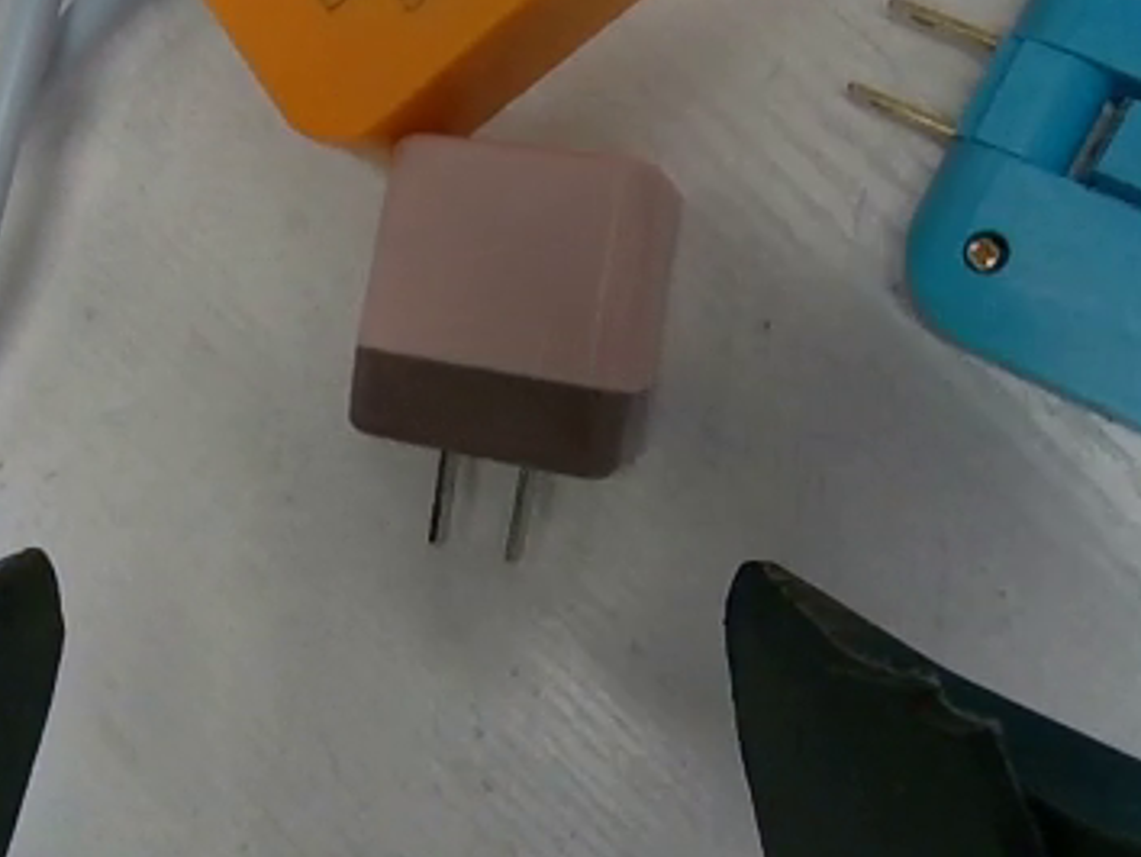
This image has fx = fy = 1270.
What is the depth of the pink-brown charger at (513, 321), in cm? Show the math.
True size ≈ 4.4 cm
Endpoints: (491, 459), (542, 151)
Size in the image = √((542 − 491)² + (459 − 151)²) = 312 px
Depth = focal length × true size ÷ size in the image = 1270 × 4.4 ÷ 312 = 17.9 cm
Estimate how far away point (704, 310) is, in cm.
19.5
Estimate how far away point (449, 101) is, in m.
0.185
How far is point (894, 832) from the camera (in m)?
0.096
